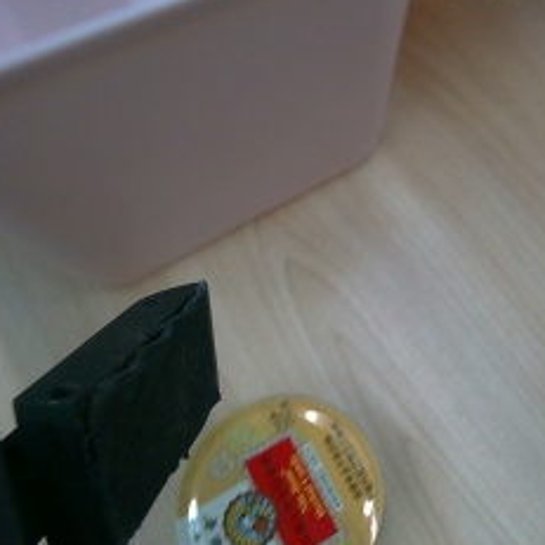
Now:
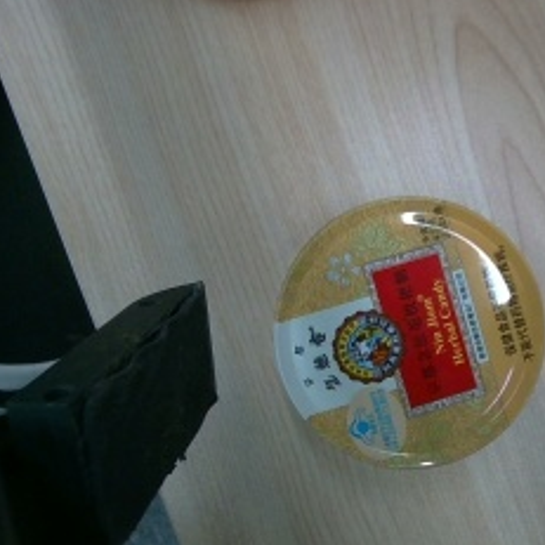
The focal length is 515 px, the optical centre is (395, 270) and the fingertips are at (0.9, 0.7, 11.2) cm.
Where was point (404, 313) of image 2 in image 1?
[273, 487]
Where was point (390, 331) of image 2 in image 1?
[265, 504]
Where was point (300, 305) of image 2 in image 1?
[194, 501]
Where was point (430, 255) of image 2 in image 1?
[284, 439]
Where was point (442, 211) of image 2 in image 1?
[287, 404]
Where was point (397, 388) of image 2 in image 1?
out of view
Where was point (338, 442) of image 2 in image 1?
out of view
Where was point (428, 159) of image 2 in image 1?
[282, 362]
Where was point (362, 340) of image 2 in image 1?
[245, 516]
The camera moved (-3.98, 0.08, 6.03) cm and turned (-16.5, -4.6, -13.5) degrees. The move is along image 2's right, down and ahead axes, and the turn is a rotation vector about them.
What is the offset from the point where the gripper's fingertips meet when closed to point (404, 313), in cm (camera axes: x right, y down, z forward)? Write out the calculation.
Match in image 1: (273, 487)
Lens distortion: small
With the camera's turn undone = (273, 487) rotated by (16.5, 4.6, 13.5) degrees = (296, 300)
Disparity in x = 296 - 404 = -108 px
Pixels from centre = 296 - 395 = -99 px
Depth = (focal length * move right - pixels from centre * move ahead) / disparity = (515 * (-3.98) - (-99) * 6.03) / (-108) = (-2049.7 - (-596.97)) / (-108) = -1452.73 / (-108) = 13.5 cm
Right of the camera = (x - centre x) * depth / focal length = (404 - 395) * 13.5 / 515 = 0.2 cm
Down from the camera = (y - centre y) * depth / focal length = (313 - 270) * 13.5 / 515 = 1.1 cm
Offset = (right, down, depth) - fingertips = (0.2, 1.1, 13.5) - (0.9, 0.7, 11.2) = (-0.7, 0.4, 2.3) cm
Would closing now pinch that exact spot? no
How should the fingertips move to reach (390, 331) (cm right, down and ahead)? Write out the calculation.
Match in image 1: (265, 504)
Lens distortion: small
With the camera's turn undone = (265, 504) rotated by (16.5, 4.6, 13.5) degrees = (286, 312)
Disparity in x = 286 - 390 = -104 px
Pixels from centre = 286 - 395 = -109 px
Depth = (focal length * move right - pixels from centre * move ahead) / disparity = (515 * (-3.98) - (-109) * 6.03) / (-104) = (-2049.7 - (-657.27)) / (-104) = -1392.43 / (-104) = 13.4 cm
Right of the camera = (x - centre x) * depth / focal length = (390 - 395) * 13.4 / 515 = -0.1 cm
Down from the camera = (y - centre y) * depth / focal length = (331 - 270) * 13.4 / 515 = 1.6 cm
Offset = (right, down, depth) - fingertips = (-0.1, 1.6, 13.4) - (0.9, 0.7, 11.2) = (-1.0, 0.9, 2.2) cm
Would closing now pinch that exact spot? no
